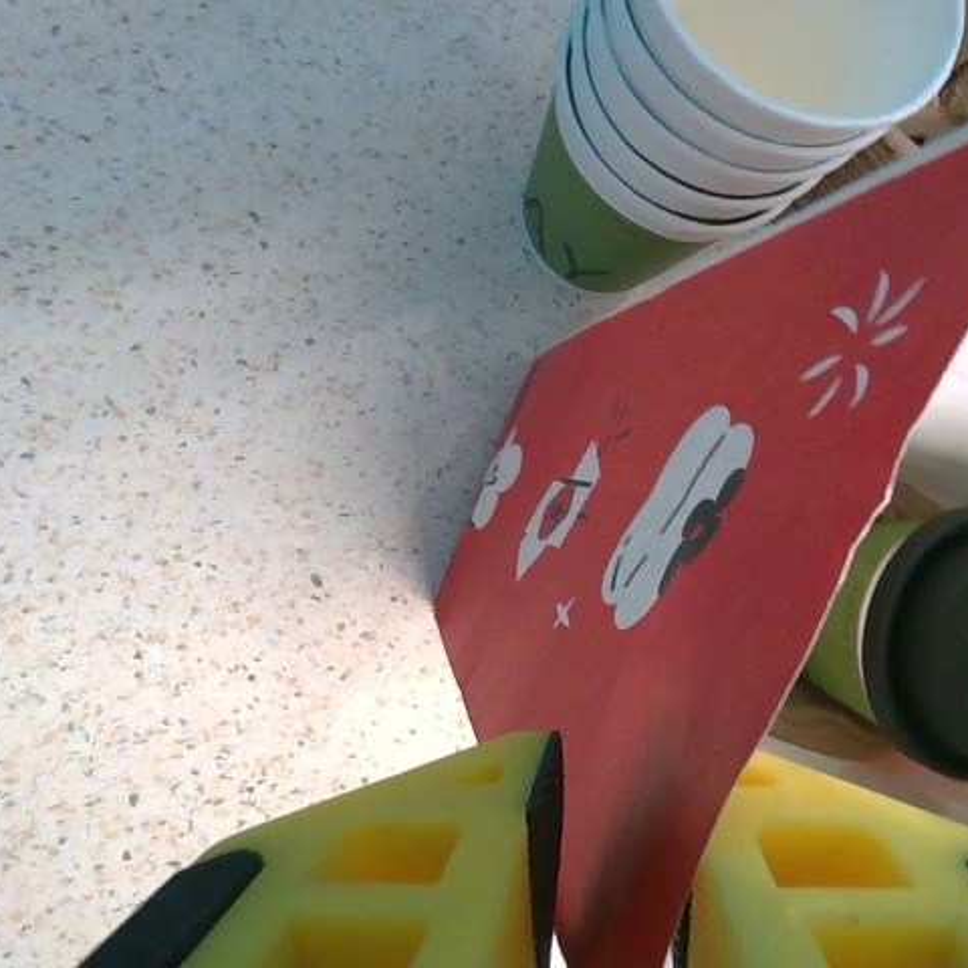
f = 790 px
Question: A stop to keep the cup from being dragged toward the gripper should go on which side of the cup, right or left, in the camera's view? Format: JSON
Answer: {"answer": "left"}

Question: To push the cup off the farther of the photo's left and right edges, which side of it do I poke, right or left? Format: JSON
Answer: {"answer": "right"}

